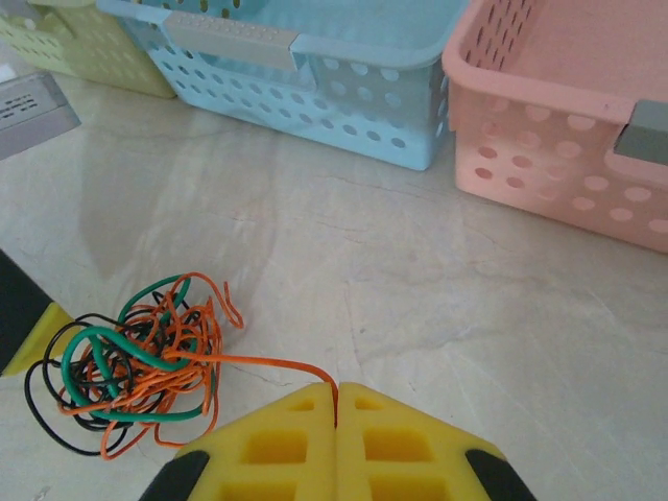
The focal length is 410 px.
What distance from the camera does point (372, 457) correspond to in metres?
0.072

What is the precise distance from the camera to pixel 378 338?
0.193 metres

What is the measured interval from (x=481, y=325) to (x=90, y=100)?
34.5 centimetres

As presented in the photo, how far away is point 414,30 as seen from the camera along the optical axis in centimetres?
28.5

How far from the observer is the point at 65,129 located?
17.2 cm

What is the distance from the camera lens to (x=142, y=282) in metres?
0.237

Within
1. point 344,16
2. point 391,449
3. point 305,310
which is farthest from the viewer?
point 344,16

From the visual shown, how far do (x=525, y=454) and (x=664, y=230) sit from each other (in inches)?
4.20

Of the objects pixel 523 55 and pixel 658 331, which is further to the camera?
pixel 523 55

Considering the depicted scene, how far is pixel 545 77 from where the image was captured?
239 mm

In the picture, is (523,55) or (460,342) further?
(523,55)

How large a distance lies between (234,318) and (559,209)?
0.547 feet

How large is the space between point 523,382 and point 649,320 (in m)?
0.060

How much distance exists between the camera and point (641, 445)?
0.501 ft

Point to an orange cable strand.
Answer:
(272, 361)

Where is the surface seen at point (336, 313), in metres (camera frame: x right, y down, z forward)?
(0.004, 0.030, 0.203)

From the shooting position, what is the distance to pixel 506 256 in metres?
0.198

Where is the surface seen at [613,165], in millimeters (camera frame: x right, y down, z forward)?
(102, -31, 146)
